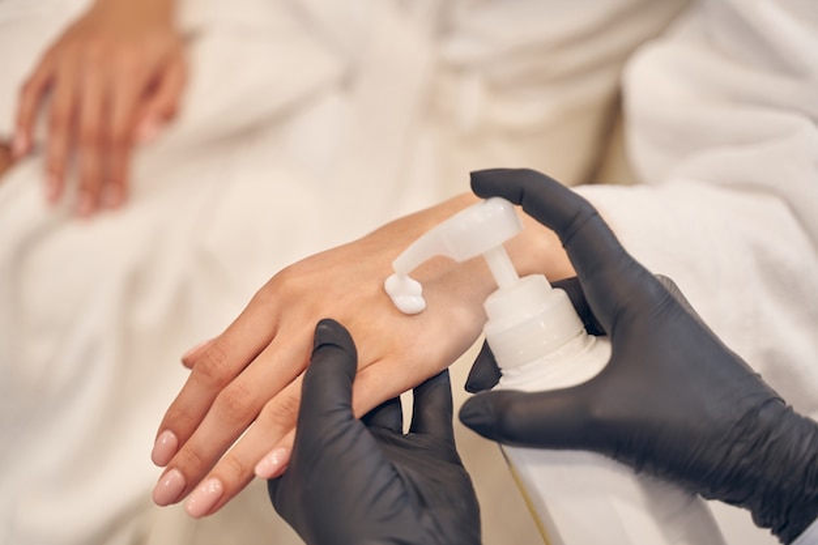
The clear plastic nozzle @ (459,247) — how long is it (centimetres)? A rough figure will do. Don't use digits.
six centimetres

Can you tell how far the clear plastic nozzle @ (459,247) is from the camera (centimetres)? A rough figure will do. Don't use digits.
forty-one centimetres

